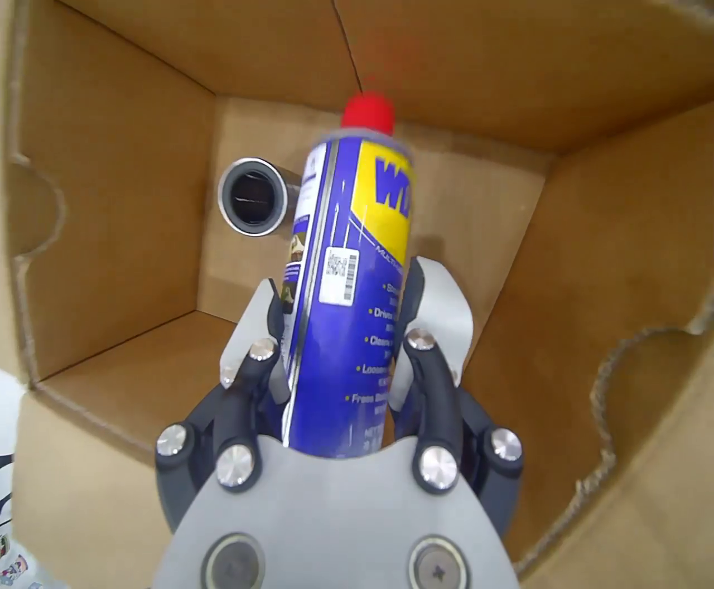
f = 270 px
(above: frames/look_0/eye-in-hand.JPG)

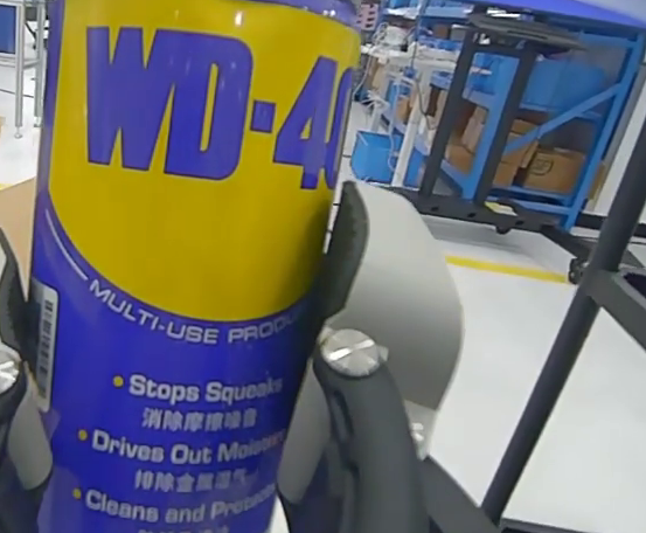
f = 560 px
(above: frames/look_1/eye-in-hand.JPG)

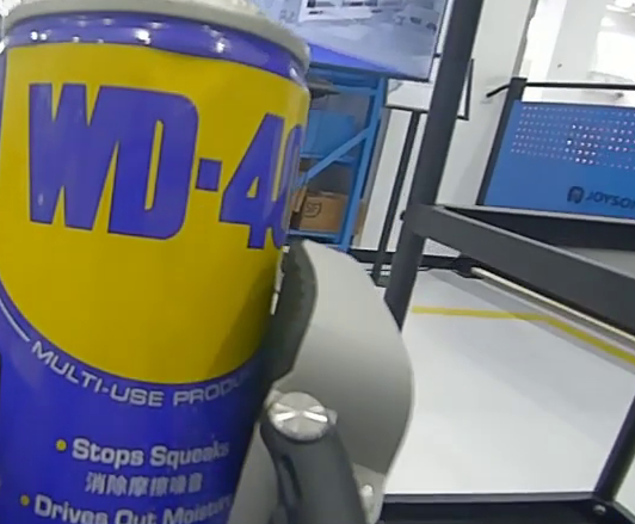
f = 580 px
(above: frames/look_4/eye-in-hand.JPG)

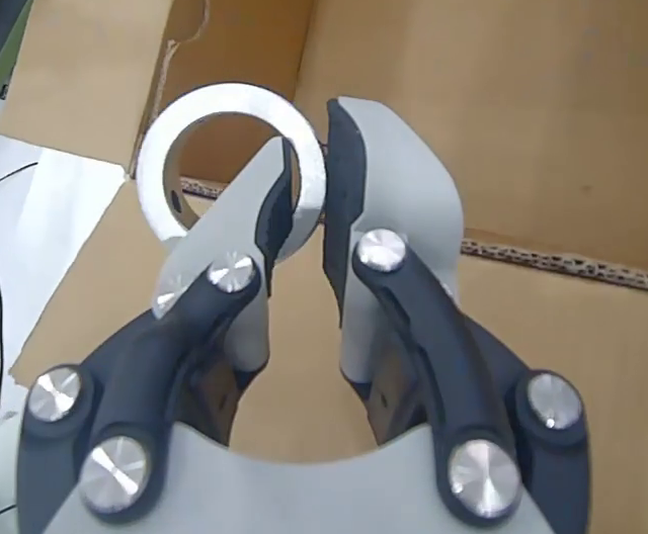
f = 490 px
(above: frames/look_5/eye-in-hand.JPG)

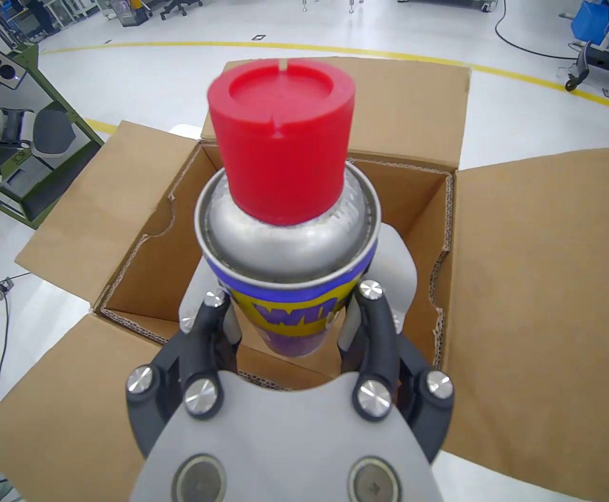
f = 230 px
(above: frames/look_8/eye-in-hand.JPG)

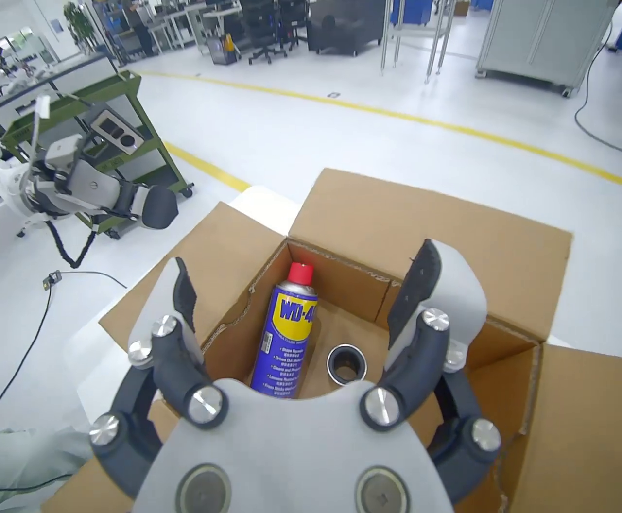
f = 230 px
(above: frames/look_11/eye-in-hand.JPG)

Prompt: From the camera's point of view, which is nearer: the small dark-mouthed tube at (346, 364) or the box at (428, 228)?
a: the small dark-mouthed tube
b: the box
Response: b: the box

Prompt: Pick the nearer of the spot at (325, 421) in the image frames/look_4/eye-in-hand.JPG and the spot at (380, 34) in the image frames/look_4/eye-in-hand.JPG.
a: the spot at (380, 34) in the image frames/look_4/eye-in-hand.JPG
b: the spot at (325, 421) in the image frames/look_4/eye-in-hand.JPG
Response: b: the spot at (325, 421) in the image frames/look_4/eye-in-hand.JPG

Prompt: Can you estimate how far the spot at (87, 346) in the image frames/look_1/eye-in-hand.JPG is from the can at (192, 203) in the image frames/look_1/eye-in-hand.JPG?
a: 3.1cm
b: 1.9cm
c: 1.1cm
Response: a: 3.1cm

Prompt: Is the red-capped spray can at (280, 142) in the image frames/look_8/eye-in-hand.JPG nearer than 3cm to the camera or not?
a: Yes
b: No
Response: b: No

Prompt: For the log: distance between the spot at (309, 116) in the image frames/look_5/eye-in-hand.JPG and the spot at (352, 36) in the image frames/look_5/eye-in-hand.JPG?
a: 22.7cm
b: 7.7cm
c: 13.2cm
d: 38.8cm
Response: b: 7.7cm

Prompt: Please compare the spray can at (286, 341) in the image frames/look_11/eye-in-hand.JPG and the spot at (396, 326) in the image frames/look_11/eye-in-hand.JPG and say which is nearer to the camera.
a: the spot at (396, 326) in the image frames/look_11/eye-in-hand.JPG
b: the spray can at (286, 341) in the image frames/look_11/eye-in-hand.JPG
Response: a: the spot at (396, 326) in the image frames/look_11/eye-in-hand.JPG

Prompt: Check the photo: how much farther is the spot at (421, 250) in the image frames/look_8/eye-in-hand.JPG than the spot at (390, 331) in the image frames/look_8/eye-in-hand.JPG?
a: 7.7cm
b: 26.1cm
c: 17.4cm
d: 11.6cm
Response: c: 17.4cm

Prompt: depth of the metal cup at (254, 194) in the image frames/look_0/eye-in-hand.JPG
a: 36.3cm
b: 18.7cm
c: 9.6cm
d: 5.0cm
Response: b: 18.7cm

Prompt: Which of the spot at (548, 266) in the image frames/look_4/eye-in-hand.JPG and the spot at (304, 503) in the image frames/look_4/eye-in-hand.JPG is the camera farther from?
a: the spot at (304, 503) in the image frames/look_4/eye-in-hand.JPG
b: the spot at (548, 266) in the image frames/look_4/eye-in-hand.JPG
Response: b: the spot at (548, 266) in the image frames/look_4/eye-in-hand.JPG

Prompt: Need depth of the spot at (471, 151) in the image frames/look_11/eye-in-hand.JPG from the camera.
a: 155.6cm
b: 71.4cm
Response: a: 155.6cm

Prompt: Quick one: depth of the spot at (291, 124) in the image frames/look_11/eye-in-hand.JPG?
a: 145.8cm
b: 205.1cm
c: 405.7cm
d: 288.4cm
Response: b: 205.1cm

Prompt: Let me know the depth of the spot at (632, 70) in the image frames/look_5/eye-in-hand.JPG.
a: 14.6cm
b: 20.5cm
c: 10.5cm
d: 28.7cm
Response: d: 28.7cm

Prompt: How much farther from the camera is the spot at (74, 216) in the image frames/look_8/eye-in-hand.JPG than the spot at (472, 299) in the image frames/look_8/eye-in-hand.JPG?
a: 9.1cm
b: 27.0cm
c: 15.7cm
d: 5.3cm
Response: a: 9.1cm

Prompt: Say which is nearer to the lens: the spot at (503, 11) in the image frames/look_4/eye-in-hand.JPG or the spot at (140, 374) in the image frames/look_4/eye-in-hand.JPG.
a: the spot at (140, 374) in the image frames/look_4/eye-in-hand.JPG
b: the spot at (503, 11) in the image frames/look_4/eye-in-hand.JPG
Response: a: the spot at (140, 374) in the image frames/look_4/eye-in-hand.JPG

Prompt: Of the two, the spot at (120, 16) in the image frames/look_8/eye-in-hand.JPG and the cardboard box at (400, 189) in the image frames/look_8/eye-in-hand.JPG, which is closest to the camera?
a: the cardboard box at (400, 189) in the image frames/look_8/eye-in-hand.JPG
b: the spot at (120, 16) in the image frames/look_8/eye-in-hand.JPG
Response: a: the cardboard box at (400, 189) in the image frames/look_8/eye-in-hand.JPG

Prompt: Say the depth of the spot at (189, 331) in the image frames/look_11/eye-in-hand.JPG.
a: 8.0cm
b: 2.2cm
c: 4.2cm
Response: a: 8.0cm

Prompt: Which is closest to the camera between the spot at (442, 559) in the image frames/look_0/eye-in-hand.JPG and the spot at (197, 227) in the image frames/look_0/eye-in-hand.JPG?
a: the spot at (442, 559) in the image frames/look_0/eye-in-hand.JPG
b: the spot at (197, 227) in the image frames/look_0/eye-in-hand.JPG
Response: a: the spot at (442, 559) in the image frames/look_0/eye-in-hand.JPG

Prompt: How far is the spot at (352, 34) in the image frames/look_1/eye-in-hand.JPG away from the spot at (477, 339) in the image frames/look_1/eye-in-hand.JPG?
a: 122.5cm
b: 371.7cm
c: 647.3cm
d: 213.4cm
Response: d: 213.4cm

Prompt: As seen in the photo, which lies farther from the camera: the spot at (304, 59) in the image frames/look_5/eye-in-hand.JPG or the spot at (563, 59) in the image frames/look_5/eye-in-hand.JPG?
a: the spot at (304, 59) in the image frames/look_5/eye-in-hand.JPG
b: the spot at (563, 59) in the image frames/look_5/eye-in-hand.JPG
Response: a: the spot at (304, 59) in the image frames/look_5/eye-in-hand.JPG

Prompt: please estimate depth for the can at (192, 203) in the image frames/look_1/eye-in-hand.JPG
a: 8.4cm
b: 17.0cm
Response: a: 8.4cm

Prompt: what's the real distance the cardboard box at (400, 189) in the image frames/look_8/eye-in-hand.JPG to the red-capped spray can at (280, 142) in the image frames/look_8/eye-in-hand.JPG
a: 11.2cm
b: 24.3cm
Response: b: 24.3cm

